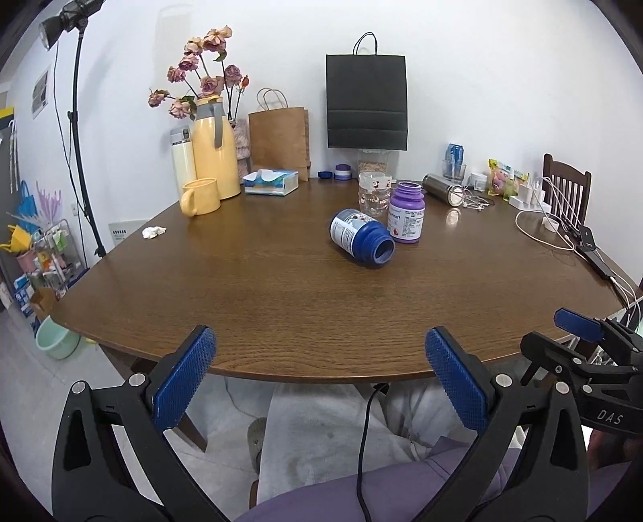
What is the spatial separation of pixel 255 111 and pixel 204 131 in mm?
284

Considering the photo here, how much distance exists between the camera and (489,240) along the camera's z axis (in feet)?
1.427

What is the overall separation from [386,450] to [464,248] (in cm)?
35.9

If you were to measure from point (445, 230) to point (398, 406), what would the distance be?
1.167ft

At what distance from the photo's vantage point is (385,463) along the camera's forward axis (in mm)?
204

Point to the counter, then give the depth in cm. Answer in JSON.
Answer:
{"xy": [281, 305], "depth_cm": 28.8}

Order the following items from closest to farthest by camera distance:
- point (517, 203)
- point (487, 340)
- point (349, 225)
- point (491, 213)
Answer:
point (487, 340)
point (349, 225)
point (491, 213)
point (517, 203)

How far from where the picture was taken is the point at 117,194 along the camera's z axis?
932mm

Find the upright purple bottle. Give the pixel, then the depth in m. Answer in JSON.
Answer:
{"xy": [406, 217], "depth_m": 0.394}

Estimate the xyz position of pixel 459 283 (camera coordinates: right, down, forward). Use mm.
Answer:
(201, 39, 315)

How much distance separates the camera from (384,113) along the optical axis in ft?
2.146

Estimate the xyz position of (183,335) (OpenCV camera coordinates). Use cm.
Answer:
(-15.3, 8.9, 24.0)

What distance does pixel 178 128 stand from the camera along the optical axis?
51.3 centimetres

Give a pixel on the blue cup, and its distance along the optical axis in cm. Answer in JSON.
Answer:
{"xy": [361, 237], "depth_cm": 33.3}

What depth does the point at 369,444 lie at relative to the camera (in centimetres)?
22.2

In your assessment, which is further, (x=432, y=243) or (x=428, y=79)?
(x=428, y=79)

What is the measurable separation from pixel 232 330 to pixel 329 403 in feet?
0.500

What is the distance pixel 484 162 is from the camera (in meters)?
0.812

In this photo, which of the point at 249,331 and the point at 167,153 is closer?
the point at 249,331

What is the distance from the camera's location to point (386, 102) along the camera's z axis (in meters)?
0.635
